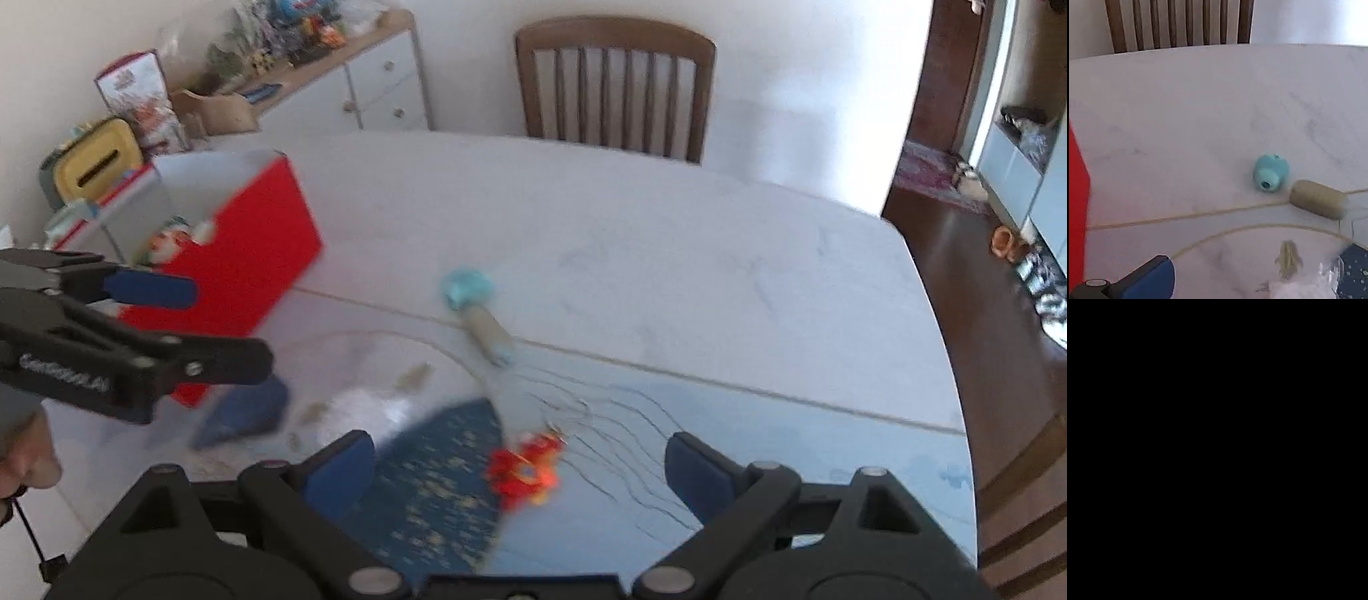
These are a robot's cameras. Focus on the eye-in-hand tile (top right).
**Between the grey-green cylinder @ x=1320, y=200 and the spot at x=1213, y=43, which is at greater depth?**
The spot at x=1213, y=43

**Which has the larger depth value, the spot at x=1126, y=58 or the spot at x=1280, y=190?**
The spot at x=1126, y=58

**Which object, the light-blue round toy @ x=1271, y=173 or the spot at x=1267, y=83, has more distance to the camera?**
The spot at x=1267, y=83

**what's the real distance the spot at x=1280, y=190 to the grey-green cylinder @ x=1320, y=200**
About 0.044 m

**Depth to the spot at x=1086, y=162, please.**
About 0.377 m

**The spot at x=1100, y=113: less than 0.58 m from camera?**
Yep

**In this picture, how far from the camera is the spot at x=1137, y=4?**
About 1.060 m

